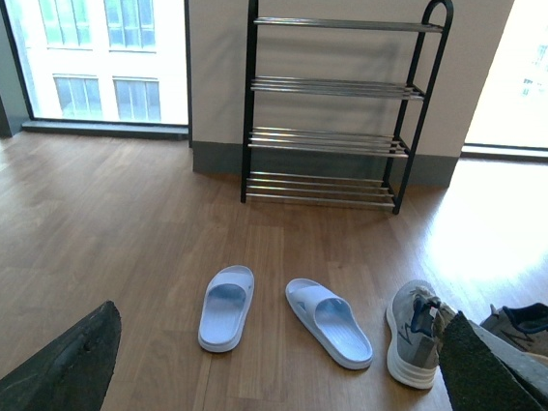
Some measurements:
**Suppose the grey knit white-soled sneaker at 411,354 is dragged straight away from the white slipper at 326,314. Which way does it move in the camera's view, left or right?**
Right

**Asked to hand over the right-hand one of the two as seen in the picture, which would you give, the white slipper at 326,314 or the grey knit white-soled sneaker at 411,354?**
The grey knit white-soled sneaker

